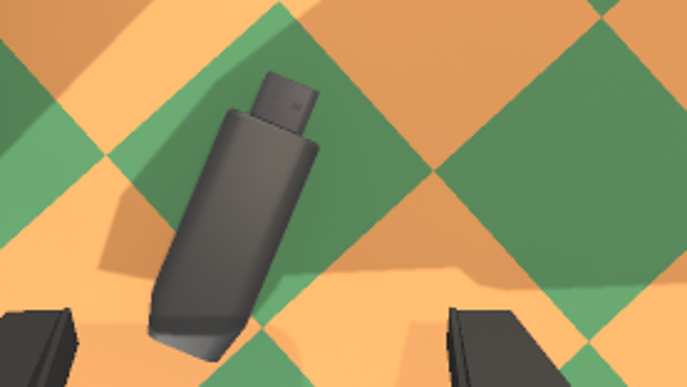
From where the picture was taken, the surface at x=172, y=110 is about 13.6 cm away.
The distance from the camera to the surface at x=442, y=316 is 13.9 cm.
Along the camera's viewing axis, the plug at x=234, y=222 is 12.9 cm out.
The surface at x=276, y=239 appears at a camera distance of 13.1 cm.
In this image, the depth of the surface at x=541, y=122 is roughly 13.7 cm.
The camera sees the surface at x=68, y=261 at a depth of 13.7 cm.
